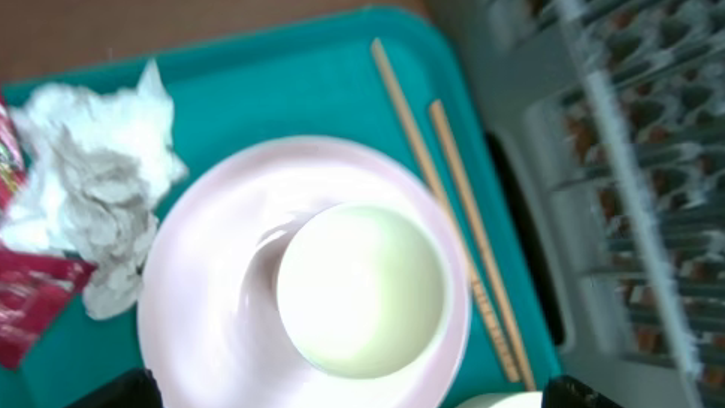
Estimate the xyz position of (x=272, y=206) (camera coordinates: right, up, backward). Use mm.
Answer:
(-52, -2, -280)

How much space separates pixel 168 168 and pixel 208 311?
0.08 metres

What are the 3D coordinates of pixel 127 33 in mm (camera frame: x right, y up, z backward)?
(-133, 96, -273)

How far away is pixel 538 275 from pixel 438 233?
0.249ft

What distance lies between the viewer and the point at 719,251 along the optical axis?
37.8cm

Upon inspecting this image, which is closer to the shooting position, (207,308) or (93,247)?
(93,247)

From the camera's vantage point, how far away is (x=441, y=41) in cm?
31.8

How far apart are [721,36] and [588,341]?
0.925 feet

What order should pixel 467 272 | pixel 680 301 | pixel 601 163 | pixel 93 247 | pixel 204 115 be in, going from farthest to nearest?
pixel 680 301 → pixel 467 272 → pixel 204 115 → pixel 601 163 → pixel 93 247

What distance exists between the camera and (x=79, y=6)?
268 mm

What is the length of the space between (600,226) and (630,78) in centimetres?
16.0

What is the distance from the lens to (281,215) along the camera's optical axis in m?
0.28

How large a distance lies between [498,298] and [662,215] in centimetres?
14.8

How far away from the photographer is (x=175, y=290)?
0.25m

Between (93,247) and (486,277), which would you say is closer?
(93,247)

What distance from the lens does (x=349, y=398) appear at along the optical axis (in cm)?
28.2

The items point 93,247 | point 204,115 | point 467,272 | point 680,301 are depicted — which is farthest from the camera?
point 680,301

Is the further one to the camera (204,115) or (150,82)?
(204,115)

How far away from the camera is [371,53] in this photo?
31.6cm

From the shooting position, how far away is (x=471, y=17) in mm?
303

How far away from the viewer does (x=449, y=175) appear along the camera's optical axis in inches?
12.70

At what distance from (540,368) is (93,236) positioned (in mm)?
281

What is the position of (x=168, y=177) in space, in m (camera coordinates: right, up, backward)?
(-0.104, 0.014, -0.258)
